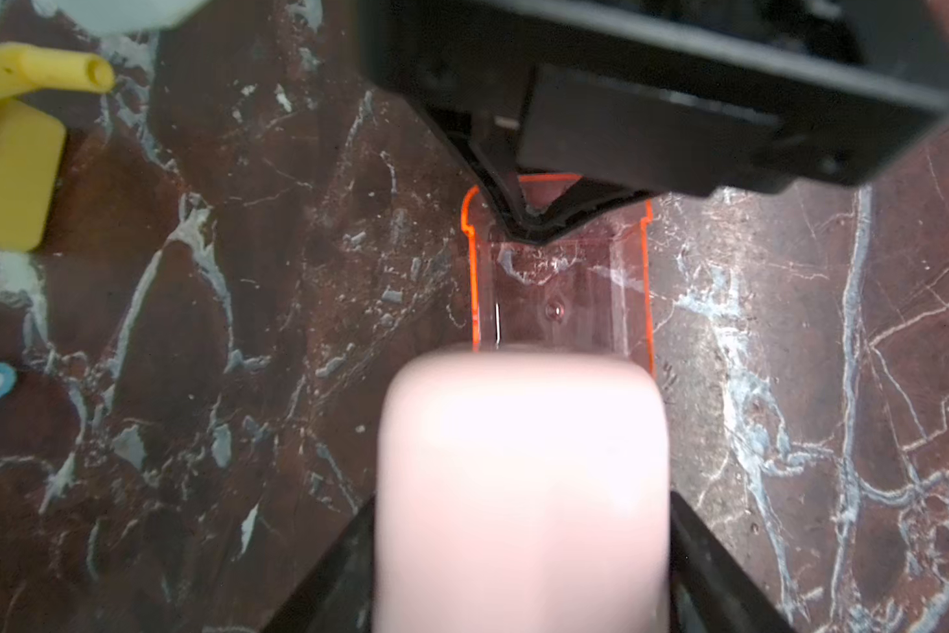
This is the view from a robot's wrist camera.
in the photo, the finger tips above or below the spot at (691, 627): above
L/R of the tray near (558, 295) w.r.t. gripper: right
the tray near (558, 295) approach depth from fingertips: 0.073 m
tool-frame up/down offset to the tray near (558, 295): 0.007 m up
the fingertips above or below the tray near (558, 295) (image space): below
